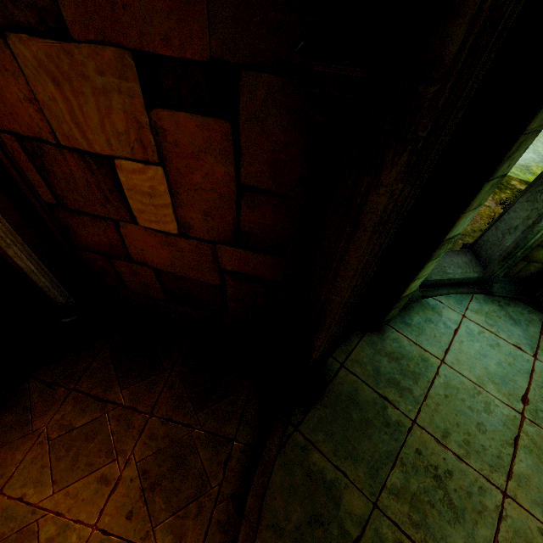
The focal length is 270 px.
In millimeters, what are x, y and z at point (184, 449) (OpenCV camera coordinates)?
(-1056, 2158, 3297)

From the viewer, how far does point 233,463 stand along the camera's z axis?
3.24 meters

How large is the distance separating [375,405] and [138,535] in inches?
121

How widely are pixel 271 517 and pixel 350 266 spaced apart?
2.90 metres

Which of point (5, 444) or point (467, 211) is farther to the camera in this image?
point (5, 444)

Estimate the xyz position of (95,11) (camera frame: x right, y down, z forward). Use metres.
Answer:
(-0.99, -1.46, 1.53)

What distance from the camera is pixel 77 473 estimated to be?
308 centimetres

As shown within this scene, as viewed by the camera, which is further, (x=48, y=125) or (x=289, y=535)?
(x=289, y=535)

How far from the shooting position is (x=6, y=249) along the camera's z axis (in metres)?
3.05

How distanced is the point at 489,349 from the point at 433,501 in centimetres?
253

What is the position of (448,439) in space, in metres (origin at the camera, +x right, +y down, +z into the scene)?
(2.28, 2.17, 3.50)

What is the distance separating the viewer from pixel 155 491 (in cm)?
303

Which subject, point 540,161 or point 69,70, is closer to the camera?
point 69,70

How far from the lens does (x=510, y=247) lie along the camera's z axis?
464cm

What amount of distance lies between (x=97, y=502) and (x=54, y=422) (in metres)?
1.12

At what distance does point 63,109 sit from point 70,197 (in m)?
0.97

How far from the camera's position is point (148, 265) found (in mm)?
3312

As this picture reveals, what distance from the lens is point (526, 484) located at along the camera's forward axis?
10.7 feet

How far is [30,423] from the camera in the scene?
3.36 meters

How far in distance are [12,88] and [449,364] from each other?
19.1 ft

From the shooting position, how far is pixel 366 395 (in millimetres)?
3787

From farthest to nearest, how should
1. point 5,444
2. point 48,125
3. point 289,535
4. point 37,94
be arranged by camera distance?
point 5,444, point 289,535, point 48,125, point 37,94

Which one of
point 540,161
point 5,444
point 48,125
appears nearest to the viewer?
point 48,125
